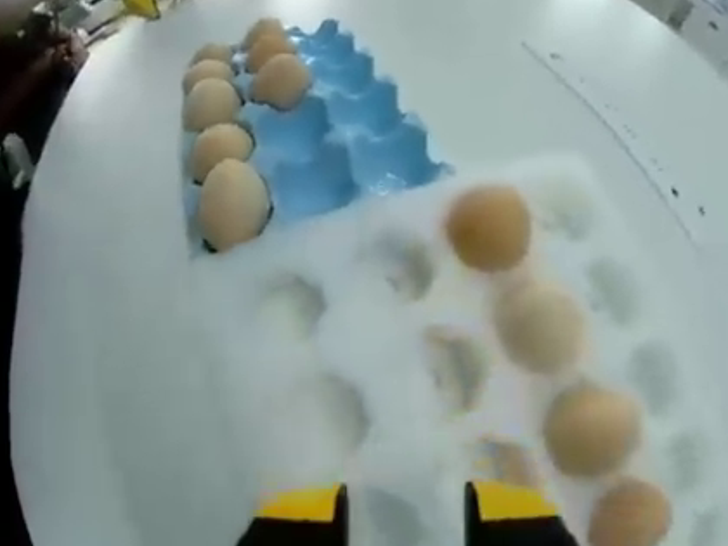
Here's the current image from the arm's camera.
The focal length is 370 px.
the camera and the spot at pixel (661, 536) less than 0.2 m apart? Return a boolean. true
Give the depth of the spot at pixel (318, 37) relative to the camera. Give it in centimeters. 28.9 cm
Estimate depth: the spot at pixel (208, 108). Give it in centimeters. 19.9 cm
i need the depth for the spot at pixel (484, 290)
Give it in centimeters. 15.2 cm
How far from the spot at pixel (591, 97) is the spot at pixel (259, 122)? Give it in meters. 0.301 m
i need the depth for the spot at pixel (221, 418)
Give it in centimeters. 16.0 cm
